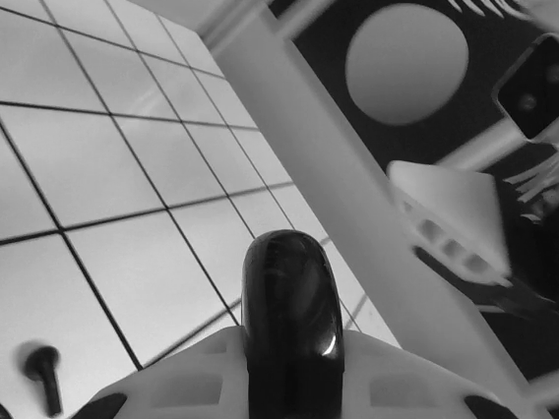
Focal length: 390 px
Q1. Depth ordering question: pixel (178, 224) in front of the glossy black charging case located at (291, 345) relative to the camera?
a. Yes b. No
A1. b.

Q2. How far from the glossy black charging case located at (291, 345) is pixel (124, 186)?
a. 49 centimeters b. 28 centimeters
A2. b.

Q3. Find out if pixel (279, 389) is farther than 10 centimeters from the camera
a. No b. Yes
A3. a.

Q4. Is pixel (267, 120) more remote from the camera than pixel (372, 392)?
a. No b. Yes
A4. b.

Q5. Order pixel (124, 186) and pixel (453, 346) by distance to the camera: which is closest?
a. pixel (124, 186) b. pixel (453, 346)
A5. a.

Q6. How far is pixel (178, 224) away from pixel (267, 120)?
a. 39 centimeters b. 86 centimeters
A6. a.

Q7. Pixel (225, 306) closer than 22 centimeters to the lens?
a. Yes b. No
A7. b.

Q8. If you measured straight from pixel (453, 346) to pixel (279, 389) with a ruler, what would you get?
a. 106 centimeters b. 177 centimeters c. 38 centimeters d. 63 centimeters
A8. d.

